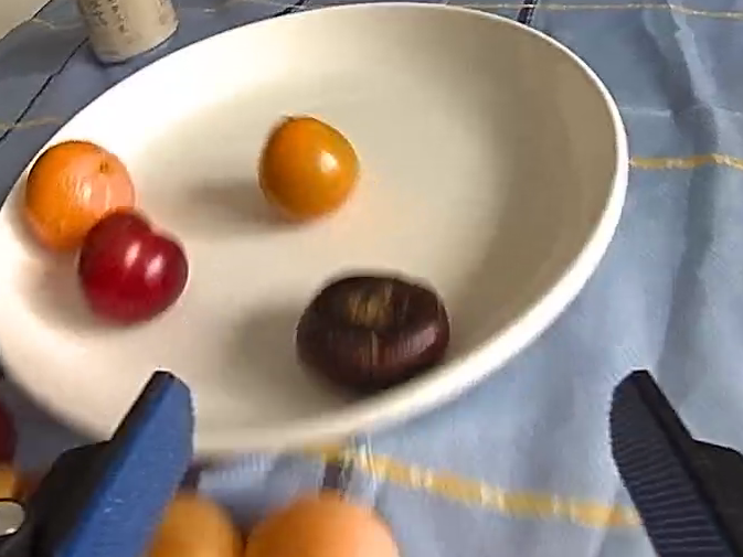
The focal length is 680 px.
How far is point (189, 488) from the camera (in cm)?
18.4
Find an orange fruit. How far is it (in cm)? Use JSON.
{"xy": [75, 182], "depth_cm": 24.1}
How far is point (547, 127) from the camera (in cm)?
26.9
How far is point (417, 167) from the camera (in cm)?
28.6
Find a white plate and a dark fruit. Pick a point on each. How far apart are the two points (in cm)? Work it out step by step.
White plate: at (486, 137), depth ≈ 28.9 cm
Dark fruit: at (369, 331), depth ≈ 18.6 cm
Offset across the image ≈ 7.9 cm
Depth offset = 28.9 - 18.6 = 10.3 cm
Total distance = √(offset across the image² + depth offset²) = √(7.9² + 10.3²) = 13.0 cm
